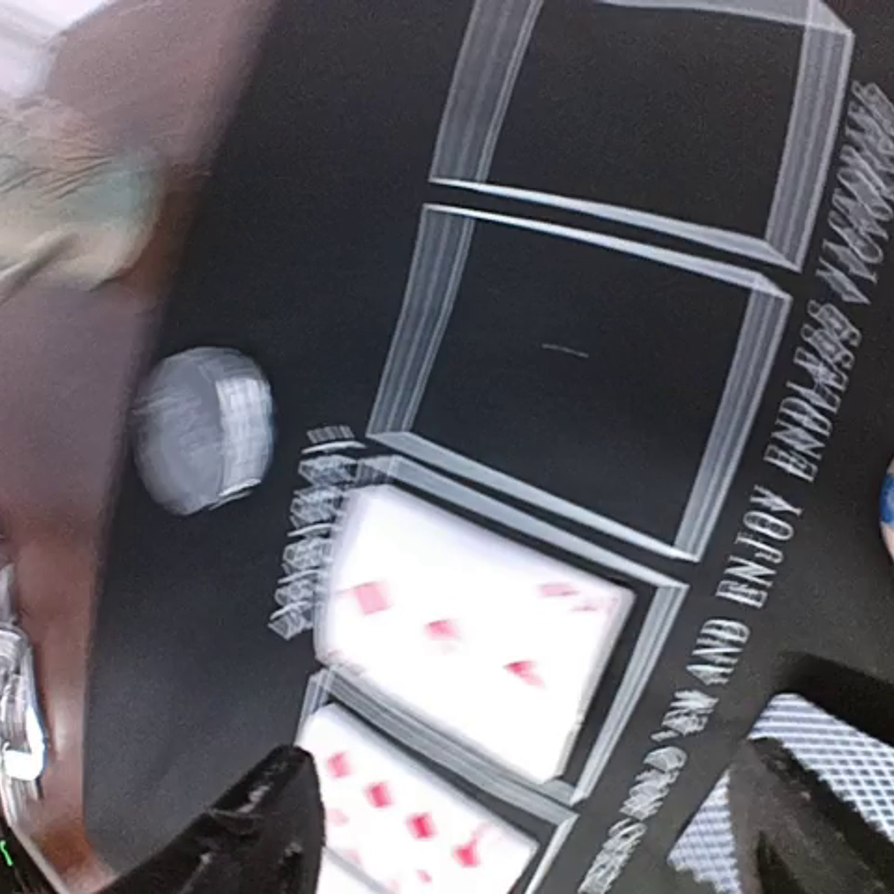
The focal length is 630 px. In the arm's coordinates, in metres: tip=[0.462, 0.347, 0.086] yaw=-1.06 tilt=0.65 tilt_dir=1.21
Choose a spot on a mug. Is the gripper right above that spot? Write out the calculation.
Mug: pixel (19, 196)
Going straight down, the gripper lands at: (636, 674)
Gap right in the image ≈ -0.238 m
Gap up in the image ≈ 0.173 m
Image right, in the arm's axes = (cos(yaw), sin(yaw)) = (cos(-1.06), sin(-1.06)) = (0.489, -0.872)
Image up, in the arm's axes = (-sin(yaw), cos(yaw)) = (0.872, 0.489)
Move = gap right × image right + gap up × image up = -0.238 × (0.489, -0.872) + 0.173 × (0.872, 0.489) = (0.034, 0.292) m
New position = tip + move = (0.462, 0.347) + (0.034, 0.292) = (0.496, 0.639) m
Length of the move = √(0.034² + 0.292²) = 0.294 m
Lined up (within 0.02 m)? 0.294 ≥ 0.02, so no
